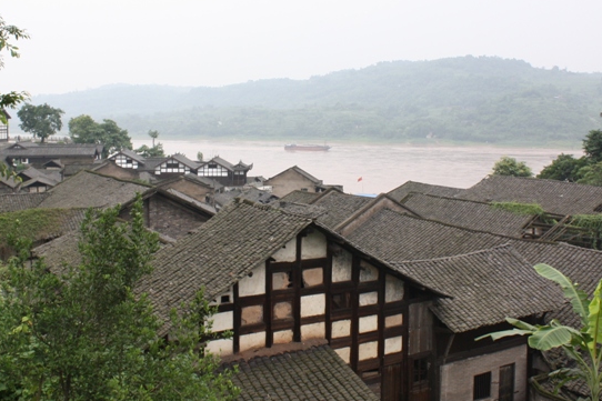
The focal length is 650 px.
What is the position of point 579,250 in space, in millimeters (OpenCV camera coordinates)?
(6972, 1241, 16531)

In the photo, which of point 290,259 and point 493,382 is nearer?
point 290,259

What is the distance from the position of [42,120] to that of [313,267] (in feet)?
218

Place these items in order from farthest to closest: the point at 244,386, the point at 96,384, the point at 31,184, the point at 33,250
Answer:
1. the point at 31,184
2. the point at 33,250
3. the point at 244,386
4. the point at 96,384

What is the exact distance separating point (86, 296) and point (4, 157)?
181 feet

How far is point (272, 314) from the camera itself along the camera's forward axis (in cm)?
1073

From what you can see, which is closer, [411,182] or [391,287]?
[391,287]

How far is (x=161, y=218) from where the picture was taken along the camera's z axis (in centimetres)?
2284

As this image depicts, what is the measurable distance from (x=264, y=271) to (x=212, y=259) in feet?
3.38

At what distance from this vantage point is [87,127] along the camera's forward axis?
236ft

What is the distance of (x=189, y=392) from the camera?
522cm

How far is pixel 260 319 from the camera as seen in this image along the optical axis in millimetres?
10699

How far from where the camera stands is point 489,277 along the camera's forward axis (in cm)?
1373

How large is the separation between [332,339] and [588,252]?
326 inches

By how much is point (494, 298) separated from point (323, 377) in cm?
442

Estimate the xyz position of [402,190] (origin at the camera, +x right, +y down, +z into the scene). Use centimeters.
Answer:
(537, -54, 3444)

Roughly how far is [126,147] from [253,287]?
208ft

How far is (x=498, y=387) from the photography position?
1336 cm

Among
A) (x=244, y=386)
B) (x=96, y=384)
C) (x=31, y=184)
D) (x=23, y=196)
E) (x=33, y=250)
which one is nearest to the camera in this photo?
(x=96, y=384)

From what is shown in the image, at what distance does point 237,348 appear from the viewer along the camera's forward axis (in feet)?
34.1

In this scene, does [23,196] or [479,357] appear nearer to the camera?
[479,357]

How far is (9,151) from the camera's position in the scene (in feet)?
187

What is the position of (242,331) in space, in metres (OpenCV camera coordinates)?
(-0.94, 2.09, 10.46)
